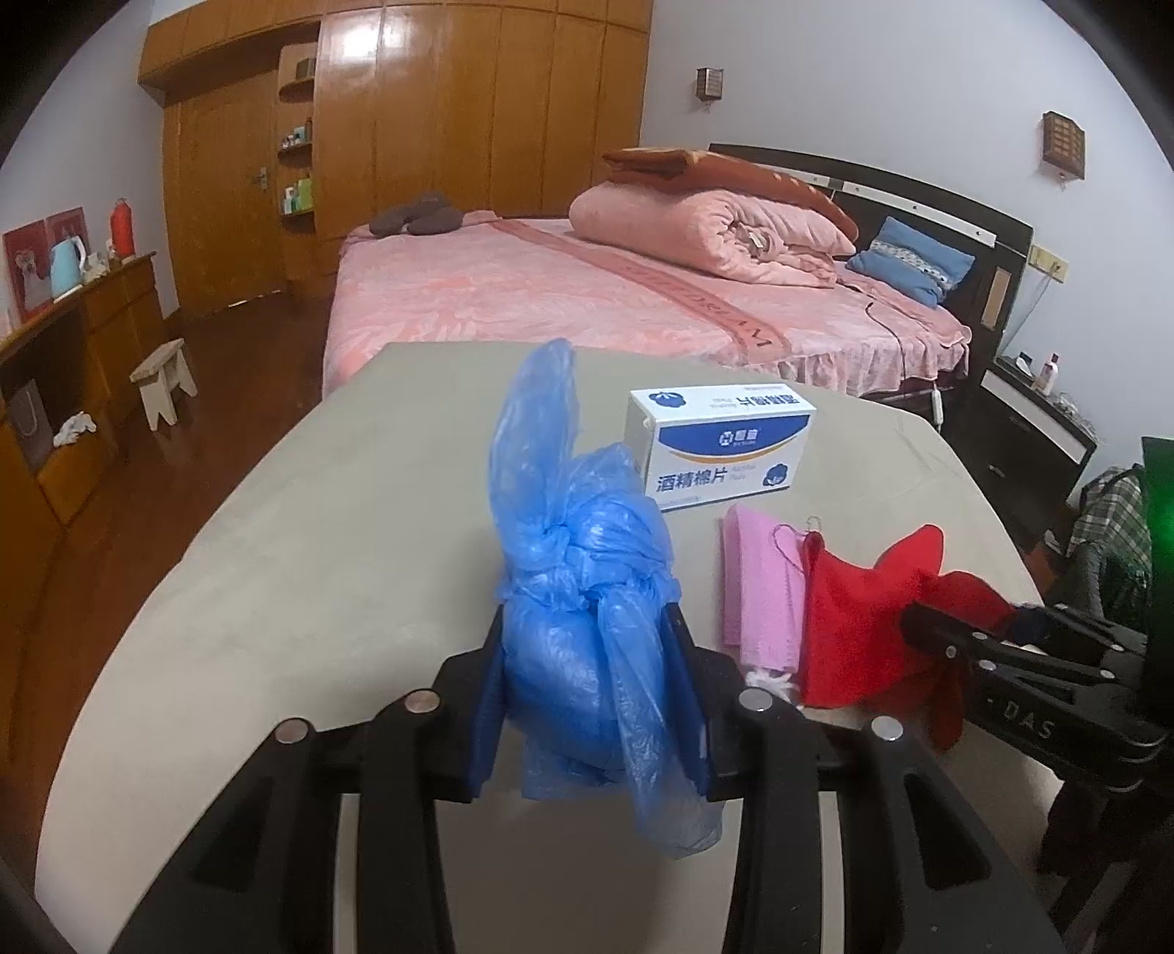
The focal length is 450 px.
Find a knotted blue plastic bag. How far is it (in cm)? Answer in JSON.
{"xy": [588, 584], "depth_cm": 10.6}
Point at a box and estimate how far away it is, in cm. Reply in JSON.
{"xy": [703, 445], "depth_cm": 21.3}
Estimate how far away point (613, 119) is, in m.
2.386
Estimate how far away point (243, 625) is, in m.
0.154
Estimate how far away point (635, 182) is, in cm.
97.6
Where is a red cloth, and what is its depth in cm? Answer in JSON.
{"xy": [858, 657], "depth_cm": 16.0}
